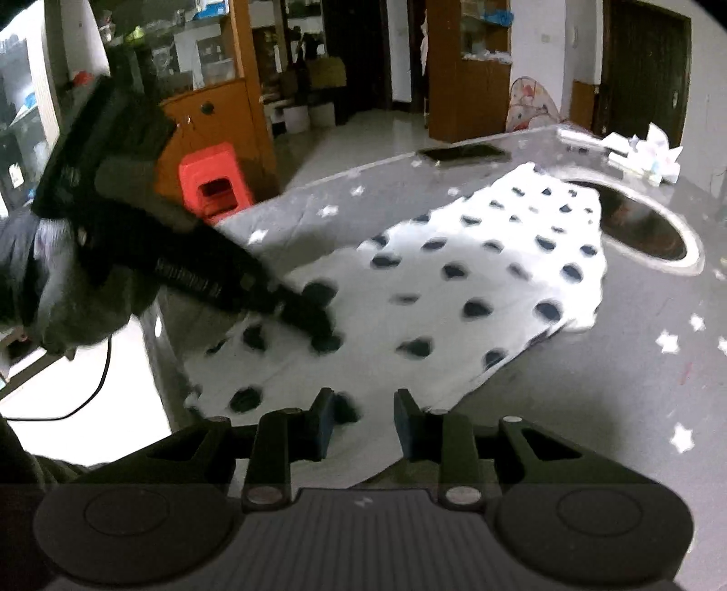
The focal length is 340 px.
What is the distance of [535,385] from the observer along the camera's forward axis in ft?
0.647

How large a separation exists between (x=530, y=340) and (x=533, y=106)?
328.5cm

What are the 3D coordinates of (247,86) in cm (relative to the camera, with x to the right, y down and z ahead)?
(-63.6, -126.1, 147.6)

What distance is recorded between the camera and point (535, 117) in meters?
2.420

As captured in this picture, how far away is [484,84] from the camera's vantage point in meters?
2.410

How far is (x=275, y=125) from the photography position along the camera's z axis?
320.4cm

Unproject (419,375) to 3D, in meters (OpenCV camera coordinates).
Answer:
(0.034, 0.036, 0.197)

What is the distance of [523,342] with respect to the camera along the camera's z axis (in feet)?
0.689

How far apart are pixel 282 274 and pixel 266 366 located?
12.0 cm

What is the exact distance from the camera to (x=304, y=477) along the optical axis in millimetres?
146

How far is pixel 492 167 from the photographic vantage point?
18.83 inches

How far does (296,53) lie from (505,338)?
5.377m

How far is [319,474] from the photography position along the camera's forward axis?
0.149 metres

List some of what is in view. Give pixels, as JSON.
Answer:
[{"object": "red stool", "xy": [213, 182]}]

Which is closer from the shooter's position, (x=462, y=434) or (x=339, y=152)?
(x=462, y=434)

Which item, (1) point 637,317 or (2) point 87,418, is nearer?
(1) point 637,317

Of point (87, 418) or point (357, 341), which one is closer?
point (357, 341)

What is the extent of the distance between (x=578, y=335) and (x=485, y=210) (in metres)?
0.187
